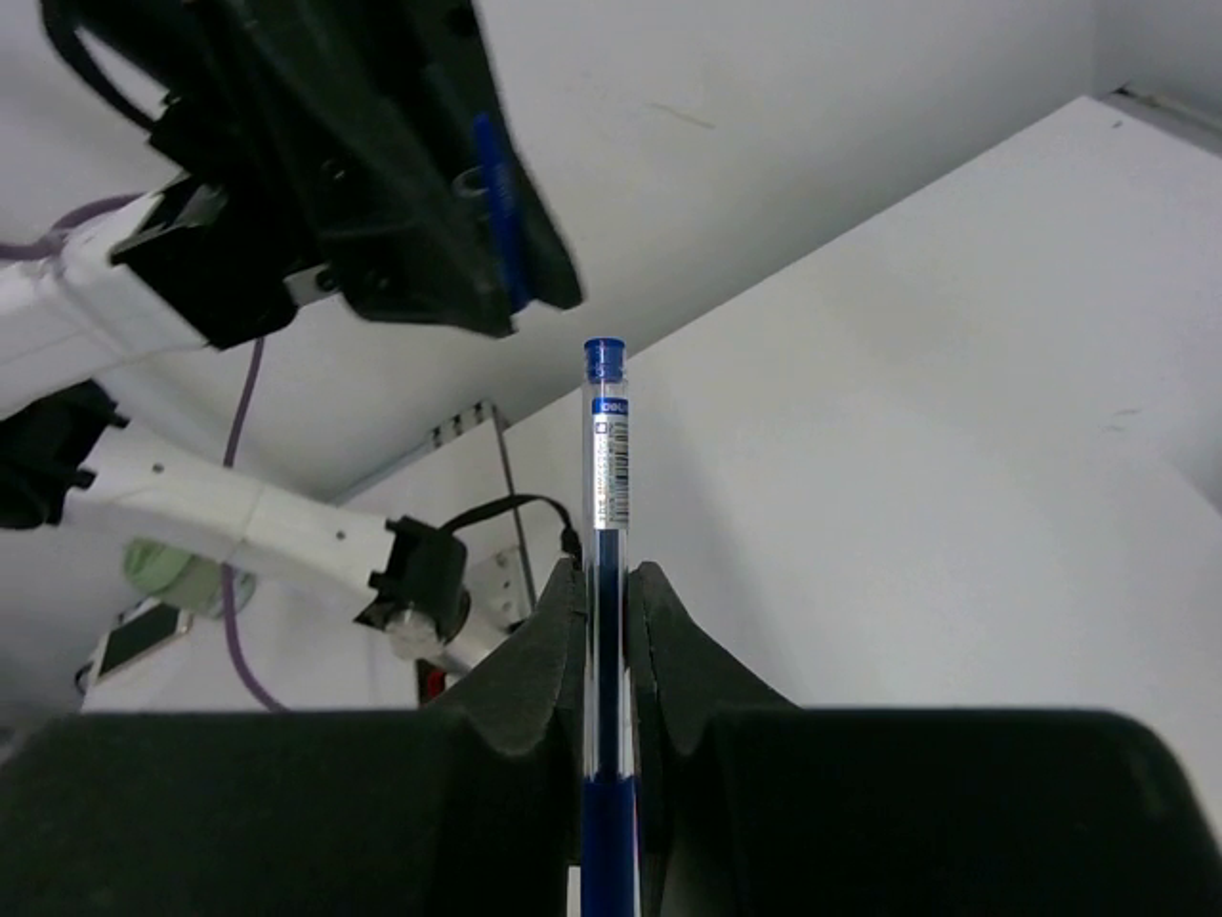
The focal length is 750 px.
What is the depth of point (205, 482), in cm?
48.7
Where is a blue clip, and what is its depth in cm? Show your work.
Position in the image: (503, 205)
Edge pixels: (485, 113), (521, 308)
Span in the image = √((521 − 485)² + (308 − 113)²) = 198 px
Physical span ≈ 4.5 cm
Distance from the camera = focal length × physical span ÷ span in the image = 750 × 4.5 ÷ 198 = 17.0 cm
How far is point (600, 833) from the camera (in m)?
0.124
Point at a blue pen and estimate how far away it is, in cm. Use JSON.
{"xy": [608, 870], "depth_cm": 12.2}
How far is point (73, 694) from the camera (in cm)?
108.5
